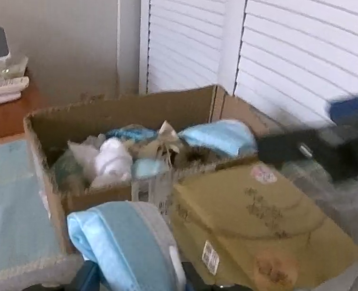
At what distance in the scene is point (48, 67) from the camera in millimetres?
907

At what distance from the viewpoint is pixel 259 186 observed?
269mm

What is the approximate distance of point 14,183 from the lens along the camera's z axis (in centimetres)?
33.6

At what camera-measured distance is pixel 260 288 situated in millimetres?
188

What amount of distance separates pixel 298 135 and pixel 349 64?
0.299 meters

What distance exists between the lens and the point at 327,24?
408 millimetres

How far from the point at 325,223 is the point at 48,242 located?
22.5cm

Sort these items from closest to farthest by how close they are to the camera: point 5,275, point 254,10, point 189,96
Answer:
point 5,275, point 189,96, point 254,10

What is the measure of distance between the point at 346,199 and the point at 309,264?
17.9cm

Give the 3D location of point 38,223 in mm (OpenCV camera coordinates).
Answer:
(-127, 69, 292)

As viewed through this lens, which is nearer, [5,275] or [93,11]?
[5,275]

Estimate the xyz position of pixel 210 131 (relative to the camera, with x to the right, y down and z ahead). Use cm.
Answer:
(3.1, -1.5, 35.4)

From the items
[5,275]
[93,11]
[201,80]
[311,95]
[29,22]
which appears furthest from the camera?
[93,11]

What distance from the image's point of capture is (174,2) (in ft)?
2.567

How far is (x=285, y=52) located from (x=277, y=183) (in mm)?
279

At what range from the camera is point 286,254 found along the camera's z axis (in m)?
0.209

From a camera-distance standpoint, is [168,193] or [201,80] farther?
[201,80]

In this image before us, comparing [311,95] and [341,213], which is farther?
[311,95]

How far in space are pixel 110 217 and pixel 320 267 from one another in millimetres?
146

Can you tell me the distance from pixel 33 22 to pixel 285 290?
0.881 meters

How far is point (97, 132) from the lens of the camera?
0.365 metres

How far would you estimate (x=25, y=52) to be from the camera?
0.849m

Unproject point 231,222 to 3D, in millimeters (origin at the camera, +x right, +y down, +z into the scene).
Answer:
(36, 52, 232)
